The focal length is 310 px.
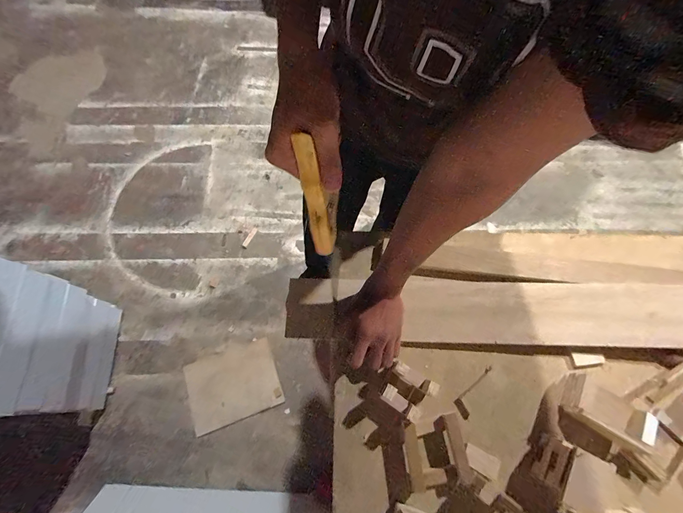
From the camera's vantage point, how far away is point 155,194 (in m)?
1.414

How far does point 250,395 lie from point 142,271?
690mm

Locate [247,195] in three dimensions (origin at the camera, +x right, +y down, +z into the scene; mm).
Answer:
(-435, -283, 1434)

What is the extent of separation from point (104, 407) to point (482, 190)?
1435 millimetres

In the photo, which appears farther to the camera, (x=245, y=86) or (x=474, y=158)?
(x=245, y=86)

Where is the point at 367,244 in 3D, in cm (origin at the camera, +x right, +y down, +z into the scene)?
(4.8, -2.1, 56.1)

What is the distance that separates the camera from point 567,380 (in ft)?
1.583

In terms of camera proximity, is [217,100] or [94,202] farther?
[217,100]

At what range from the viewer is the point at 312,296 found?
53.1 centimetres

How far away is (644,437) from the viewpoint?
41.3cm

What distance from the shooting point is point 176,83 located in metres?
1.602

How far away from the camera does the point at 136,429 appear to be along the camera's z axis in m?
1.122

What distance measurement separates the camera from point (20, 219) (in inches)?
55.01

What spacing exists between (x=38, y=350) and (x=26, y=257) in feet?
2.316

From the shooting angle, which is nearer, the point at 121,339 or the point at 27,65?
the point at 121,339

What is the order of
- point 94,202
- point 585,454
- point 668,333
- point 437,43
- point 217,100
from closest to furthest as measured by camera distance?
point 437,43
point 585,454
point 668,333
point 94,202
point 217,100

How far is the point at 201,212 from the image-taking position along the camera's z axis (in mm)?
1398

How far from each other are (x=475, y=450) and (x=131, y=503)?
1177mm

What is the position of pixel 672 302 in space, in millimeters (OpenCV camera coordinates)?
(538, 75, 502)

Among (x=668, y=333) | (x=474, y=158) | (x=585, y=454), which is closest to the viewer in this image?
(x=474, y=158)

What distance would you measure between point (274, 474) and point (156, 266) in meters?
0.927

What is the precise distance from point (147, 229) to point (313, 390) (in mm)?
1001

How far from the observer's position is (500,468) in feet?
1.429
